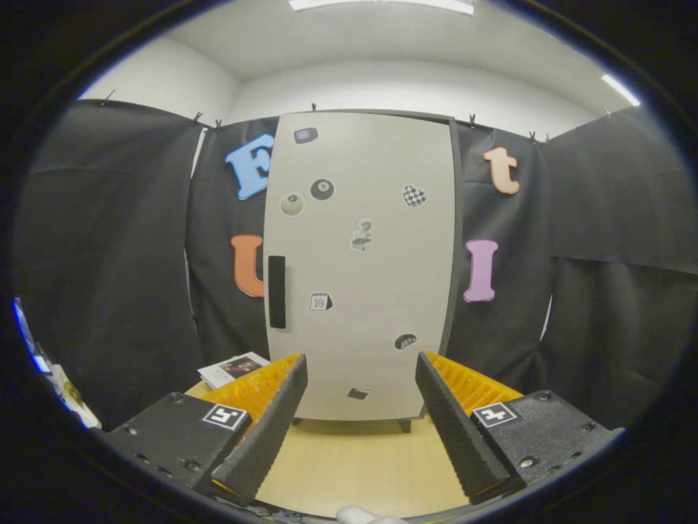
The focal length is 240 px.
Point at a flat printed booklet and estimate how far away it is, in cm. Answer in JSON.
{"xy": [234, 368], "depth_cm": 70.6}
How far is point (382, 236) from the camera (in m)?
0.44
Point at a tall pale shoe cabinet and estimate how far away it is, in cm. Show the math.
Position in the image: (363, 290)
Opposite edges: (263, 264), (454, 267)
Size in the image = sqrt((454 - 263)^2 + (267 - 264)^2) = 191 px
True size ≈ 37.2 cm
Distance from the camera = focal length * true size / size in the image = 240 * 37.2 / 191 = 46.7 cm
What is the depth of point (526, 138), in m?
0.86
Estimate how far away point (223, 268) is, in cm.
99.9
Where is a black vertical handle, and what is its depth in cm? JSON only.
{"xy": [276, 292], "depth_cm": 44.6}
